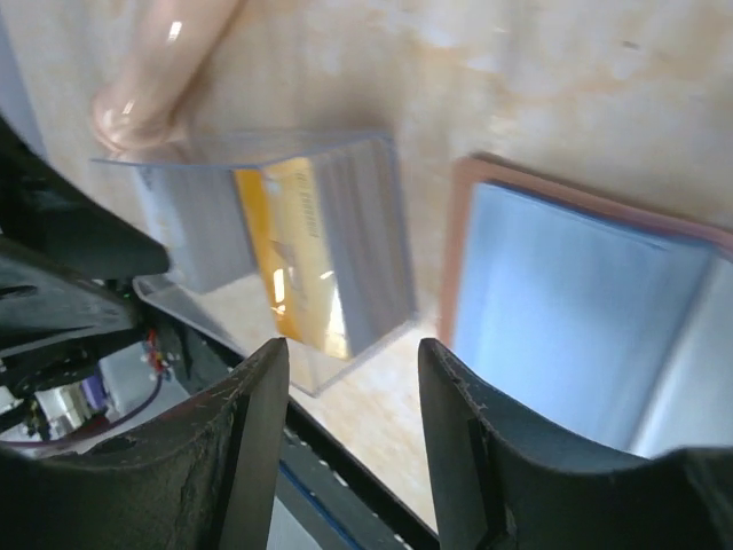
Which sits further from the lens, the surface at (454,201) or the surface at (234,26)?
the surface at (234,26)

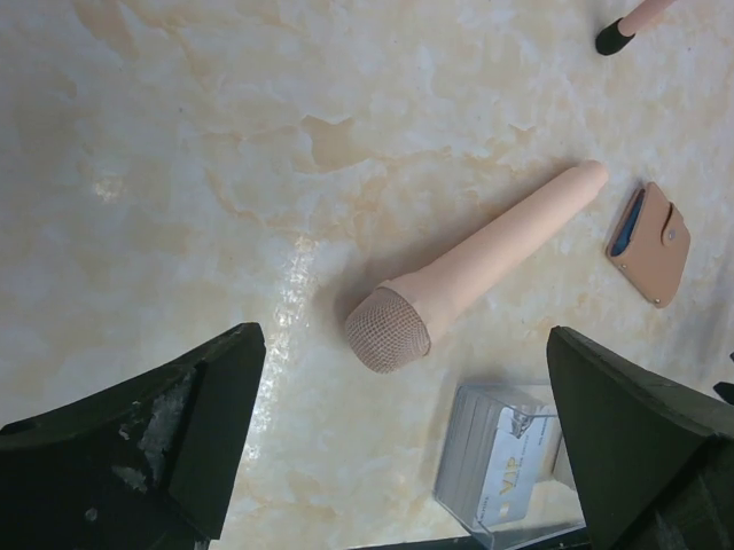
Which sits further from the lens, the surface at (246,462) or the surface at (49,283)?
the surface at (246,462)

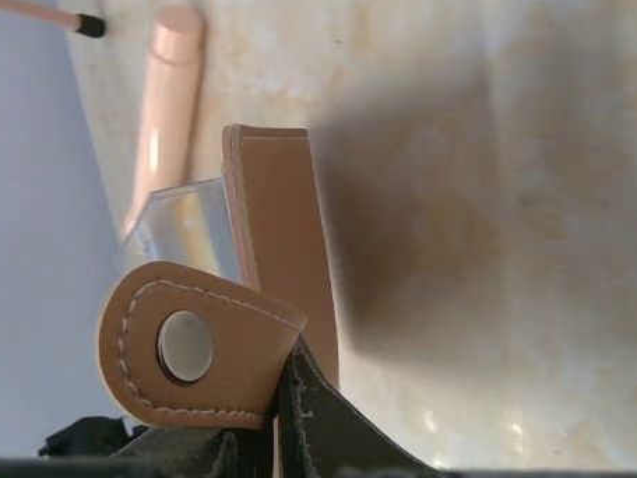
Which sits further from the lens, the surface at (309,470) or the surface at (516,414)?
the surface at (516,414)

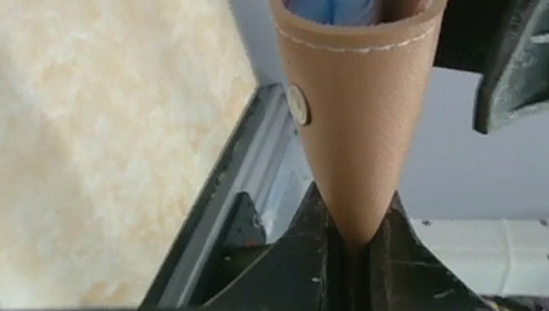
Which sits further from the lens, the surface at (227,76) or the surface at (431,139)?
the surface at (431,139)

